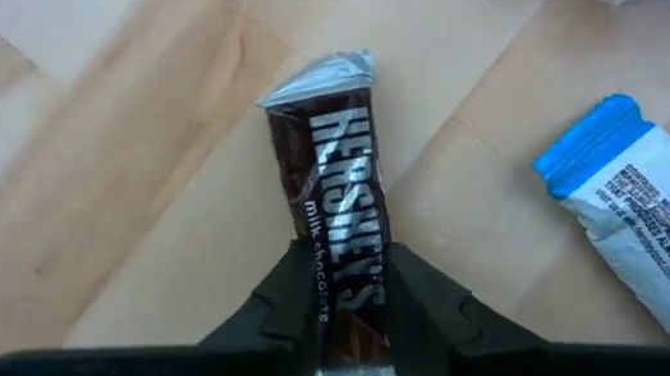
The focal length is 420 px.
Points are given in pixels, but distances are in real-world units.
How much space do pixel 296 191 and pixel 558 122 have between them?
0.072 m

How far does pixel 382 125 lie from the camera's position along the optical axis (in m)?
0.111

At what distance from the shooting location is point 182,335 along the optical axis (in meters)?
0.111

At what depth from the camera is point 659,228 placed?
100mm

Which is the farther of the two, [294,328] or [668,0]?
[668,0]

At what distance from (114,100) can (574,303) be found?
5.35 inches

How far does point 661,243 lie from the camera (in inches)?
3.95

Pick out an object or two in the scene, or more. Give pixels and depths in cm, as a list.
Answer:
- dark brown chocolate bar [334, 174]: 9.7 cm

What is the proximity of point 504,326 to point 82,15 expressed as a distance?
125 mm

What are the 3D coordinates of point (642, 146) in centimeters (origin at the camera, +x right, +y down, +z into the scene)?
(7.4, -1.0, 10.3)

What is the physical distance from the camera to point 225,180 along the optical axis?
0.111 meters

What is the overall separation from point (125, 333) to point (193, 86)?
0.071 m

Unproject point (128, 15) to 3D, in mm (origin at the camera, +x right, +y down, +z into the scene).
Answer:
(-56, -47, 109)

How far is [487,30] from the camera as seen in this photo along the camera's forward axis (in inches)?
4.40

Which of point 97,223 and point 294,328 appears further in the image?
point 97,223

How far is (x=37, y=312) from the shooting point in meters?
0.110

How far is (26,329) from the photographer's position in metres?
0.110
